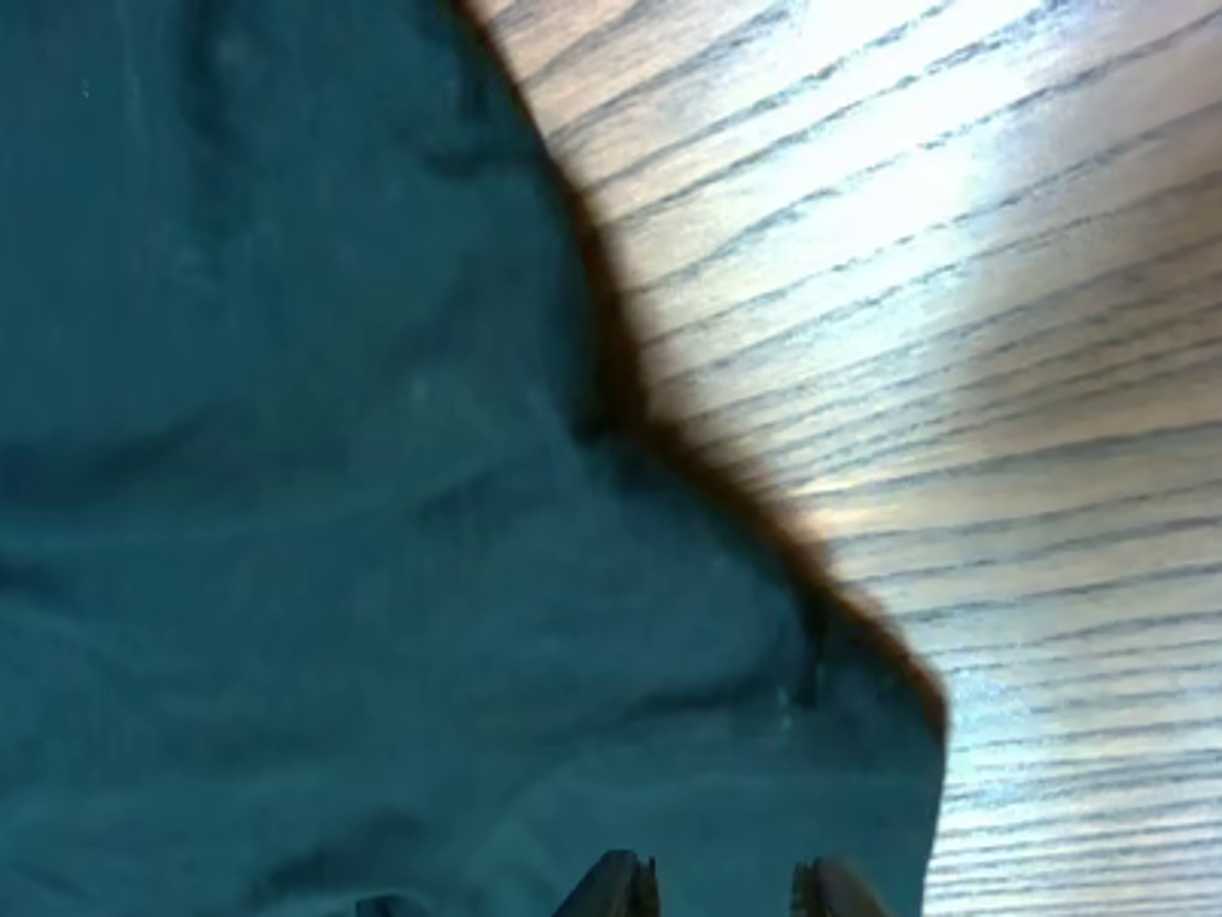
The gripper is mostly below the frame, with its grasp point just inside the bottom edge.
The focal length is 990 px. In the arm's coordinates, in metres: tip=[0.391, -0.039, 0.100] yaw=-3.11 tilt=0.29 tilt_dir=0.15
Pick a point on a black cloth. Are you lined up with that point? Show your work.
Black cloth: pixel (263, 638)
Spot straight below the gripper: (884, 487)
Error right in the image ≈ -0.157 m
Error up in the image ≈ -0.063 m
Image right, in the arm's axes = (cos(yaw), sin(yaw)) = (cos(-3.11), sin(-3.11)) = (-1.000, -0.032)
Image up, in the arm's axes = (-sin(yaw), cos(yaw)) = (0.032, -1.000)
Move = error right · image right + error up · image up = -0.157 · (-1.000, -0.032) + (-0.063) · (0.032, -1.000) = (0.155, 0.068) m
Target = tip + move = (0.391, -0.039) + (0.155, 0.068) = (0.546, 0.029) m
Distance to move = √(0.155² + 0.068²) = 0.169 m
Lined up (within 0.02 m)? 0.169 ≥ 0.02, so no
